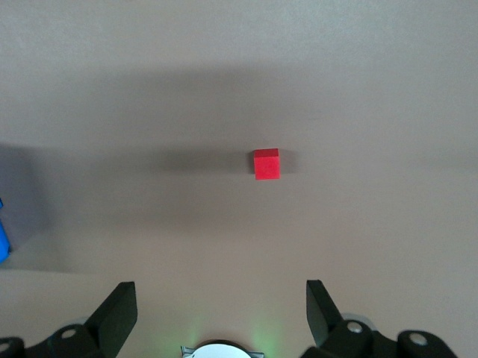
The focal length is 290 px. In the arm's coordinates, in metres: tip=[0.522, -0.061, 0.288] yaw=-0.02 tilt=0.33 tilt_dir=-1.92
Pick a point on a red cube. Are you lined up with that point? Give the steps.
Red cube: at (266, 158)
Where the gripper would land: (252, 138)
Error right in the picture ≈ 0.021 m
Error up in the picture ≈ -0.019 m
Picture right, in the arm's axes = (cos(yaw), sin(yaw)) = (cos(-0.02), sin(-0.02)) = (1.000, -0.020)
Picture up, in the arm's axes = (-sin(yaw), cos(yaw)) = (0.020, 1.000)
Move = error right × picture right + error up × picture up = 0.021 × (1.000, -0.020) + (-0.019) × (0.020, 1.000) = (0.021, -0.019) m
Target = tip + move = (0.522, -0.061) + (0.021, -0.019) = (0.543, -0.080) m
Length of the move = √(0.021² + (-0.019)²) = 0.028 m
Lined up (within 0.02 m)? 0.028 ≥ 0.02, so no
